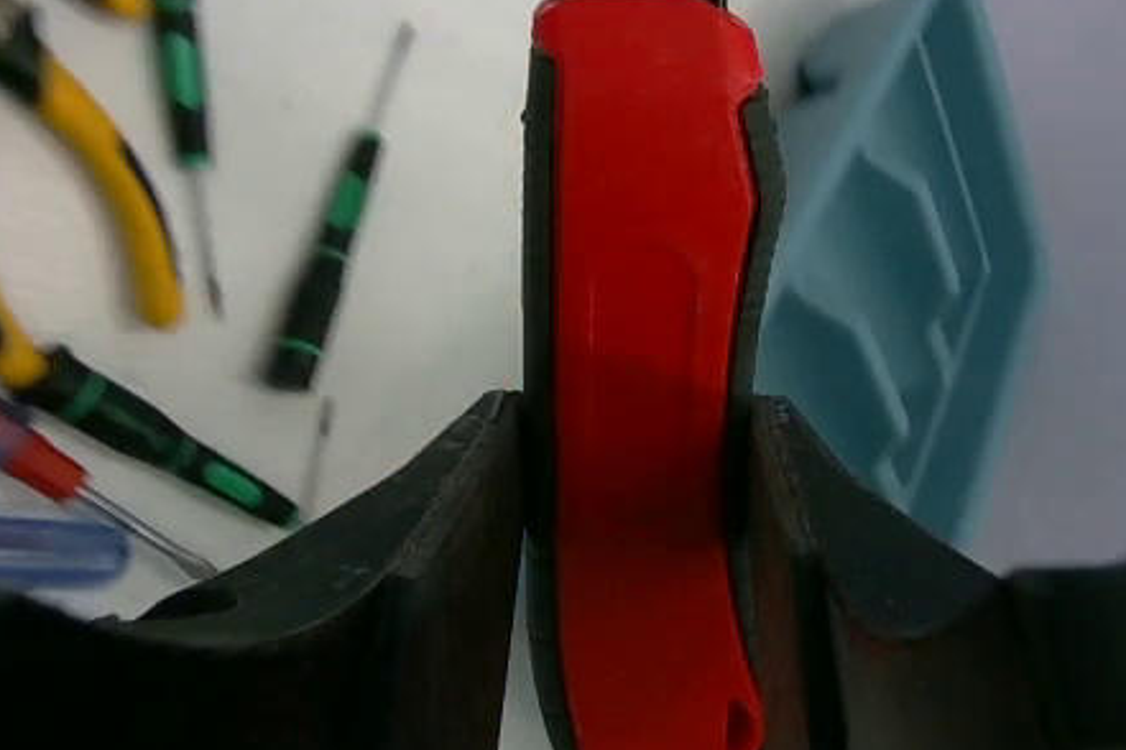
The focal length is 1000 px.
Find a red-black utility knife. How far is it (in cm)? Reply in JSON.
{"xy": [652, 159], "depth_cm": 12.0}
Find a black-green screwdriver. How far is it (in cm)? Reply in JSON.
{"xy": [312, 307], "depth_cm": 33.6}
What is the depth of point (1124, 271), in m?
0.751
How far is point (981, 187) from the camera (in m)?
0.724
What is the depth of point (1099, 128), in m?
0.779
